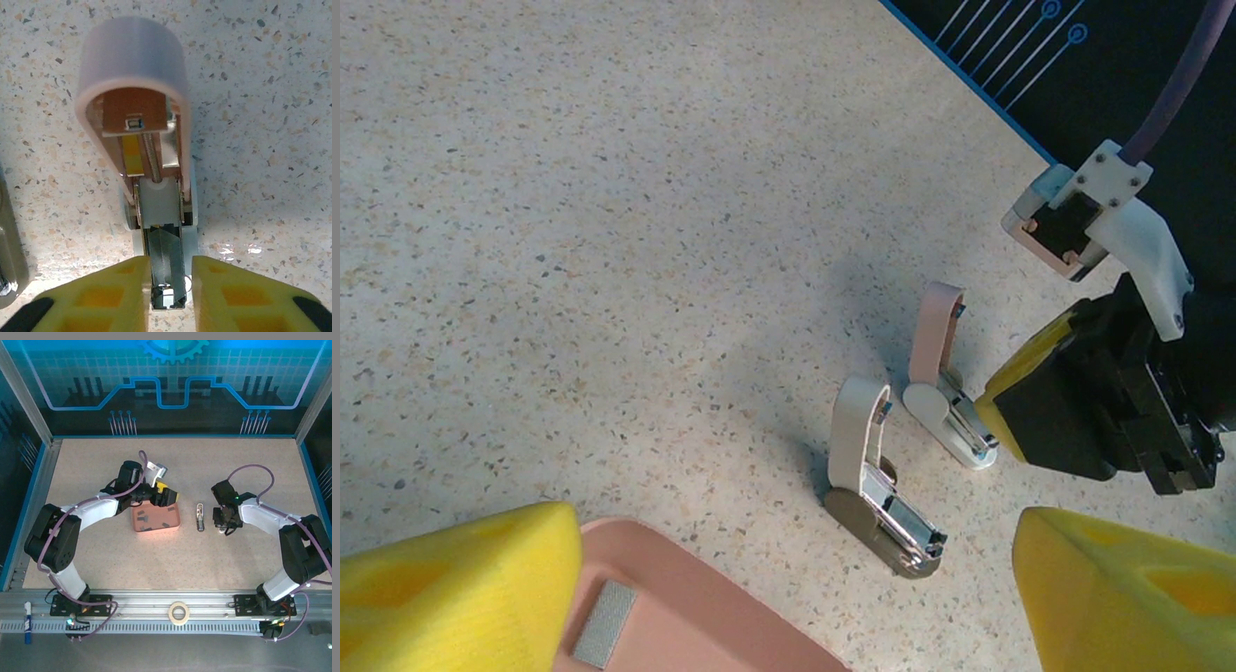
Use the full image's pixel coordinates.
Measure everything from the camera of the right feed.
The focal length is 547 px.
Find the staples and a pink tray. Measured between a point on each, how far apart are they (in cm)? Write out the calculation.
Staples: at (603, 622), depth ~ 18.7 cm
Pink tray: at (692, 616), depth ~ 19.8 cm
Difference across the image ~ 2.9 cm
Depth difference = 19.8 - 18.7 = 1.1 cm
Straight-line distance = sqrt(difference across the image**2 + depth difference**2) = sqrt(2.9**2 + 1.1**2) = 3.1 cm
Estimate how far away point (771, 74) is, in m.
0.415
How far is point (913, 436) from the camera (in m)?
0.299
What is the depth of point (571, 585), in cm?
9.2
